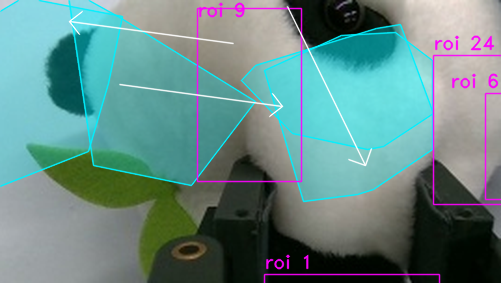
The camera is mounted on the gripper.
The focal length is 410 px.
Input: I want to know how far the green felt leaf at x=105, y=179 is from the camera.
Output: 12 centimetres from the camera.
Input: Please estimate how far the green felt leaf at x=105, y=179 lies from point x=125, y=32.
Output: 4 centimetres or so.
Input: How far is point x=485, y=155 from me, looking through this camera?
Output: 9 centimetres from the camera.
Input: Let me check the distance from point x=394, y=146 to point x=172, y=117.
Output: roughly 6 centimetres
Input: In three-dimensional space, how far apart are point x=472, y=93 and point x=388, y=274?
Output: Best guess: 5 centimetres.
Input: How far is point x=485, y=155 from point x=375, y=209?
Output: Somewhere around 3 centimetres.
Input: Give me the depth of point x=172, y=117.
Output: Approximately 11 centimetres.
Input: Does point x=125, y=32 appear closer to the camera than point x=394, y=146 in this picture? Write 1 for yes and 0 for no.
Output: 0
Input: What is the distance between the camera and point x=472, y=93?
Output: Point x=472, y=93 sits about 10 centimetres away.
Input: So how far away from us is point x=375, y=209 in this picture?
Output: Close to 8 centimetres.
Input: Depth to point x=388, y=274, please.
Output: Close to 9 centimetres.
